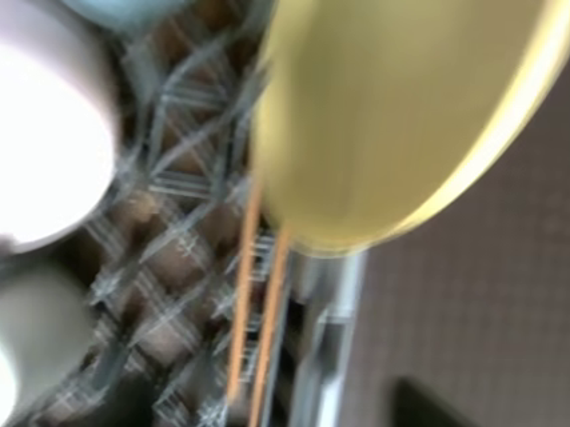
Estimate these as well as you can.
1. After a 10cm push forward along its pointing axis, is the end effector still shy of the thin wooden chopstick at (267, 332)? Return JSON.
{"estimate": true}
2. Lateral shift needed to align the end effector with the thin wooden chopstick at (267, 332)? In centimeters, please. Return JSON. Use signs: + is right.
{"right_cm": -0.3}
